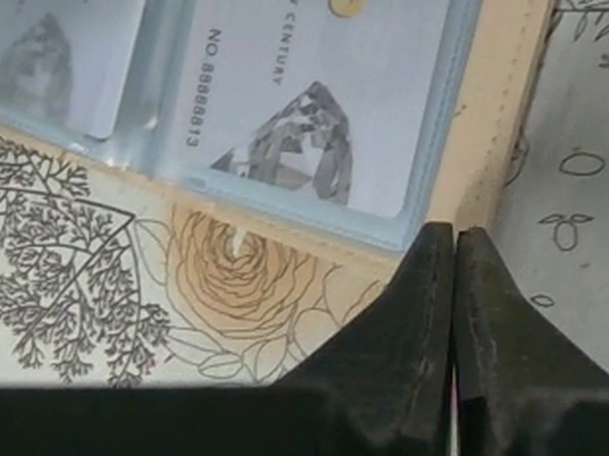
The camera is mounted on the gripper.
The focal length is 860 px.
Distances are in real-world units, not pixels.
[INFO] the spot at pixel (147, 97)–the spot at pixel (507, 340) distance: 12 cm
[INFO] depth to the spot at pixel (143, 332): 21 cm
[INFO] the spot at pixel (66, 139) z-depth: 20 cm
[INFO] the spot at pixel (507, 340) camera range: 9 cm
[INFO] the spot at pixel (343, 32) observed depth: 17 cm
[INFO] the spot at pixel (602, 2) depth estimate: 15 cm
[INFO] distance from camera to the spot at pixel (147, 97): 19 cm
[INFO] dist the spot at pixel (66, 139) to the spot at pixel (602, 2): 12 cm
